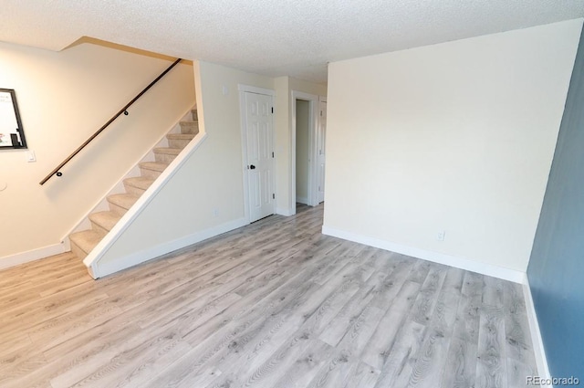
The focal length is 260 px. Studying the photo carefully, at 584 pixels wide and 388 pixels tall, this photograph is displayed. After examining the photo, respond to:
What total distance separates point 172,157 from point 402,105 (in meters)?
3.18

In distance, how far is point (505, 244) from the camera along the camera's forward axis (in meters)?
2.65

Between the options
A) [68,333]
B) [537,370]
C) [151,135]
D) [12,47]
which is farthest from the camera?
[151,135]

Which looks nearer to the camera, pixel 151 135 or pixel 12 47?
pixel 12 47

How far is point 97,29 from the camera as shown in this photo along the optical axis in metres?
2.32

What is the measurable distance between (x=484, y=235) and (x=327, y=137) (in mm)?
2193

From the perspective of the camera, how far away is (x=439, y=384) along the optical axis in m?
1.57

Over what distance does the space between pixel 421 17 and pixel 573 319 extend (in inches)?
88.8

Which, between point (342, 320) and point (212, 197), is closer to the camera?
point (342, 320)

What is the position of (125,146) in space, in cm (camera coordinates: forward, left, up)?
(369, 238, 68)

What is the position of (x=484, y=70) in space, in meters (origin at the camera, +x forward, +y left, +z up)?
(2.52, -1.88, 1.20)

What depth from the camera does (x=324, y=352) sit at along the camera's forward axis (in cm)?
179

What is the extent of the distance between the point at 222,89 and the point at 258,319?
3.03m

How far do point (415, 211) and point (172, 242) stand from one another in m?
3.10

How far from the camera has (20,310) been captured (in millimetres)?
2238

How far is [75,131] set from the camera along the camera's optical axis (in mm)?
3252

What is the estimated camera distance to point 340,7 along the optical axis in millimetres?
1936

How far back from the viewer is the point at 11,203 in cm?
291

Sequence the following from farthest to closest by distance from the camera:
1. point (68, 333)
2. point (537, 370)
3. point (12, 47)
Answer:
point (12, 47)
point (68, 333)
point (537, 370)

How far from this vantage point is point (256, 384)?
1562 millimetres

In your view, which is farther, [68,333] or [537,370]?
[68,333]

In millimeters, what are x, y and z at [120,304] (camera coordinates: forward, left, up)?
(2311, 1530, -988)

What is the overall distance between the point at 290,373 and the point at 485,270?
2407 mm
